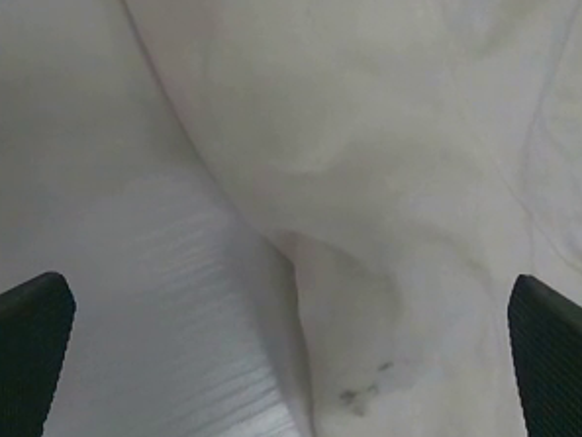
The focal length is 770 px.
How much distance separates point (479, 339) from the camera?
9.73 inches

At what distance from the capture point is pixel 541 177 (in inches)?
10.31

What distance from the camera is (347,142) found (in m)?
0.212

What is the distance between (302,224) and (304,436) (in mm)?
66

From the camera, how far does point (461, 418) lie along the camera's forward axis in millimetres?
251

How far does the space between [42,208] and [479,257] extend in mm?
131

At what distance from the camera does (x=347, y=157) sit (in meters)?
0.213

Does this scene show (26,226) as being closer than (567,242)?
Yes

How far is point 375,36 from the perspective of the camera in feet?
0.702

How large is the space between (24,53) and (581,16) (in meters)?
0.186

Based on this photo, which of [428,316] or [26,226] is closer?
[26,226]

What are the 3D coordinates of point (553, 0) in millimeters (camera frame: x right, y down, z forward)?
(88, -72, 252)

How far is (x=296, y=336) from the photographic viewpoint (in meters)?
0.227

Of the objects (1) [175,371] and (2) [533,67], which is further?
(2) [533,67]

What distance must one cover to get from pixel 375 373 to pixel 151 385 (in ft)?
0.224

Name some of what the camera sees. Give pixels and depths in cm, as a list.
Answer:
- cloth (412, 79): 22.2 cm

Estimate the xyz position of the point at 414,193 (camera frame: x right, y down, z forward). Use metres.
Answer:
(0.036, -0.007, 0.224)

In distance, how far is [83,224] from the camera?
194 millimetres
